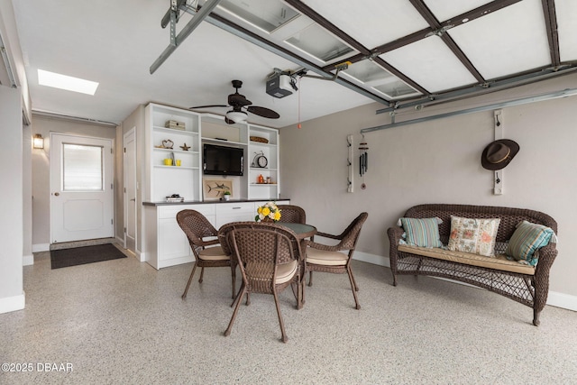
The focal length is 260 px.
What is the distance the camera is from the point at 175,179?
15.1 ft

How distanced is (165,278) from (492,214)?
4.11 metres

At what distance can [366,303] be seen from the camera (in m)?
2.75

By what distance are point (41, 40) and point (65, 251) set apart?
3993mm

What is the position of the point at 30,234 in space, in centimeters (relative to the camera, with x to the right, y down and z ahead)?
(-402, 66, 409)

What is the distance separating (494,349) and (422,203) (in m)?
2.02

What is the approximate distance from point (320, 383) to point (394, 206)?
2.89 m

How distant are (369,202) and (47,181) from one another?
19.6 ft

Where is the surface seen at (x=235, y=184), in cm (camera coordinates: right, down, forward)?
(-108, -17, 540)

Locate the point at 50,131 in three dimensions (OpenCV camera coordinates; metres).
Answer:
(-4.55, -1.17, 5.02)

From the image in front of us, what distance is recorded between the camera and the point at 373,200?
165 inches

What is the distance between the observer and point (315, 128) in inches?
199

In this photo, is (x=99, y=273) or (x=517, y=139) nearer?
(x=517, y=139)

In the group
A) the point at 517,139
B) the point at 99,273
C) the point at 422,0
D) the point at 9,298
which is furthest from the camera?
the point at 99,273

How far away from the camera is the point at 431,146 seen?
3600 mm

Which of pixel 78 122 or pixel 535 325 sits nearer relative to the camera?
pixel 535 325

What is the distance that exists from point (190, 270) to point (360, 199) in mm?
2870

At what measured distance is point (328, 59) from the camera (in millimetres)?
2609

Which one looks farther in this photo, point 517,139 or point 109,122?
point 109,122

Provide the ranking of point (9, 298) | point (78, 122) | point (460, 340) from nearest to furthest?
1. point (460, 340)
2. point (9, 298)
3. point (78, 122)

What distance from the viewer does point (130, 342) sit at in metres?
2.04

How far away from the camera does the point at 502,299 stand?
284 cm

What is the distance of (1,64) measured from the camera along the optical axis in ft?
7.12
